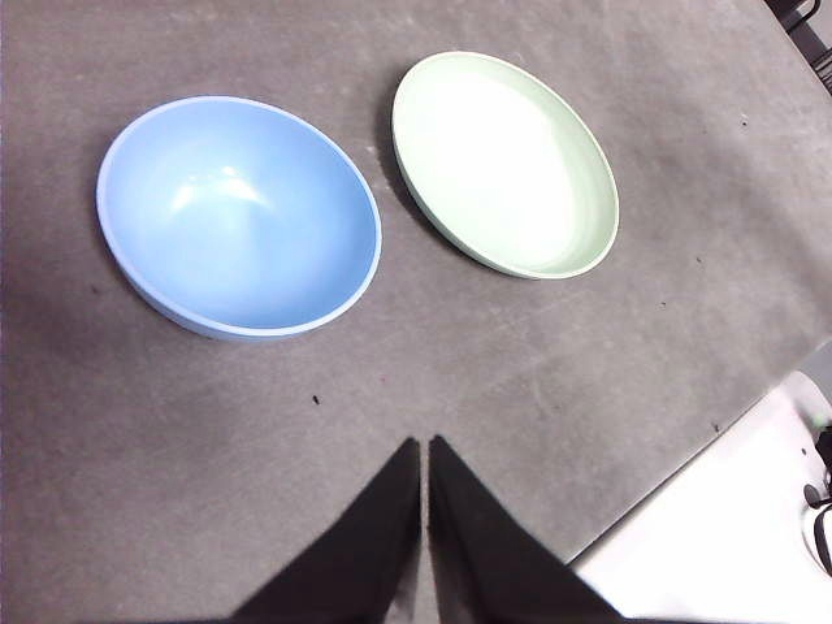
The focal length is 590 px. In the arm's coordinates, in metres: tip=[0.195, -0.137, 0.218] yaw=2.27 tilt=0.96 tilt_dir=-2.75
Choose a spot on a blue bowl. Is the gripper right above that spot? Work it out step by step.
Blue bowl: pixel (238, 217)
Spot straight below the gripper: (260, 573)
Offset right in the image ≈ -0.042 m
Offset up in the image ≈ 0.183 m
Image right, in the arm's axes = (cos(yaw), sin(yaw)) = (cos(2.27), sin(2.27)) = (-0.644, 0.765)
Image up, in the arm's axes = (-sin(yaw), cos(yaw)) = (-0.765, -0.644)
Move = offset right · image right + offset up · image up = -0.042 · (-0.644, 0.765) + 0.183 · (-0.765, -0.644) = (-0.113, -0.150) m
New position = tip + move = (0.195, -0.137) + (-0.113, -0.150) = (0.082, -0.287) m
Length of the move = √((-0.113)² + (-0.150)²) = 0.188 m
Lined up (within 0.02 m)? 0.188 ≥ 0.02, so no
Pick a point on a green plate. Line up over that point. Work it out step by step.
Green plate: pixel (501, 163)
Spot straight below the gripper: (260, 573)
Offset right in the image ≈ 0.144 m
Offset up in the image ≈ 0.306 m
Image right, in the arm's axes = (cos(yaw), sin(yaw)) = (cos(2.27), sin(2.27)) = (-0.644, 0.765)
Image up, in the arm's axes = (-sin(yaw), cos(yaw)) = (-0.765, -0.644)
Move = offset right · image right + offset up · image up = 0.144 · (-0.644, 0.765) + 0.306 · (-0.765, -0.644) = (-0.327, -0.087) m
New position = tip + move = (0.195, -0.137) + (-0.327, -0.087) = (-0.132, -0.224) m
Length of the move = √((-0.327)² + (-0.087)²) = 0.338 m
Already lined up (within 0.02 m)? 0.338 ≥ 0.02, so no
